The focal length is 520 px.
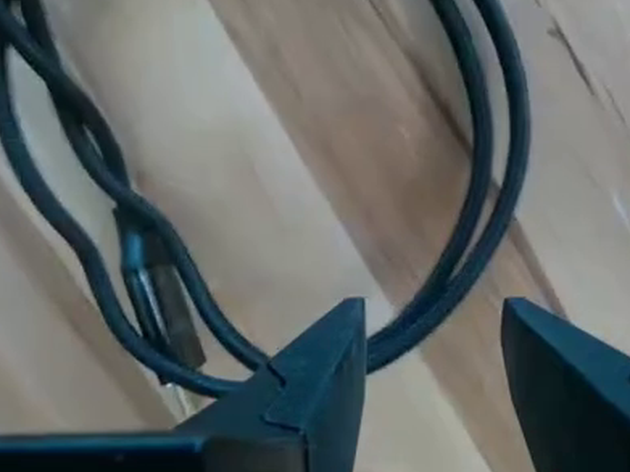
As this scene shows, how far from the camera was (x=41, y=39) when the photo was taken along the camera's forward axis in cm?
15.6

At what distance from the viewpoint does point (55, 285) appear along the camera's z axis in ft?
0.622

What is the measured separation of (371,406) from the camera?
17.1 cm

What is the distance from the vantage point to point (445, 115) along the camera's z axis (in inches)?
5.38

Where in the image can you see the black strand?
(479, 147)

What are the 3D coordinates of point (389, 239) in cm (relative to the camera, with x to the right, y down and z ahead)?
(2.2, 0.1, 15.2)

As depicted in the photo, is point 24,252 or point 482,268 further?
point 24,252

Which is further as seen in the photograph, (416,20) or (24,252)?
(24,252)

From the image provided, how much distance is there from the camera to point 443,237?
147 mm

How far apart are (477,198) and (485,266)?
0.022 meters

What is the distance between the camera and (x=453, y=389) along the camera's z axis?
0.529 feet

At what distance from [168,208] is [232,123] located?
3.5cm

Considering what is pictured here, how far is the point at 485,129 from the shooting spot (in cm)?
13.1

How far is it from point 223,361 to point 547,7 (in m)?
0.144

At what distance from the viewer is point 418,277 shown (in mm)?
153

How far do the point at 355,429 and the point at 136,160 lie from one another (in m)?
0.112

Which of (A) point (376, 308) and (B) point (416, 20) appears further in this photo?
(A) point (376, 308)

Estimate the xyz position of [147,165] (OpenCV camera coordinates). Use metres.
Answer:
(-0.049, -0.021, 0.165)
